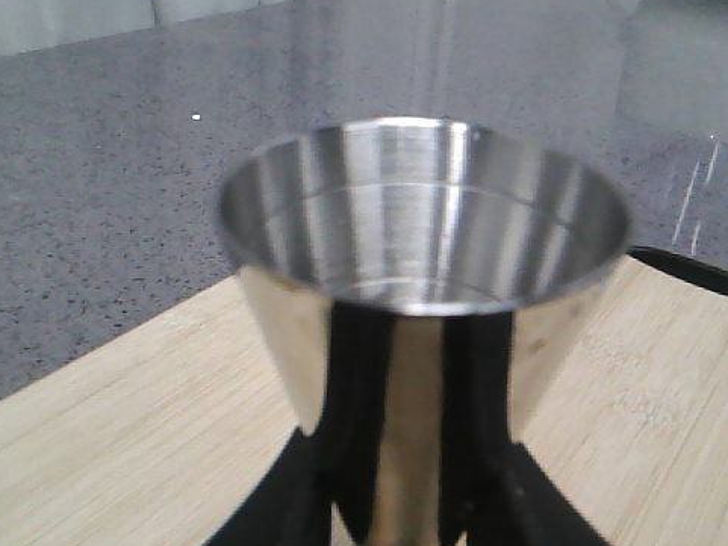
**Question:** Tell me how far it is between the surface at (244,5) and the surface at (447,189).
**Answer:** 62.4 centimetres

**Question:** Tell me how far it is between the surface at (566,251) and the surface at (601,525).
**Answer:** 12.3 centimetres

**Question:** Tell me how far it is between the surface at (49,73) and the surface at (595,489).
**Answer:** 44.4 centimetres

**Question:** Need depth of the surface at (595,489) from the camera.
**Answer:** 20.0 centimetres

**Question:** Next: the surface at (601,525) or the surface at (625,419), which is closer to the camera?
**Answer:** the surface at (601,525)

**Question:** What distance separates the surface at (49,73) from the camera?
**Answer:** 50.1 centimetres

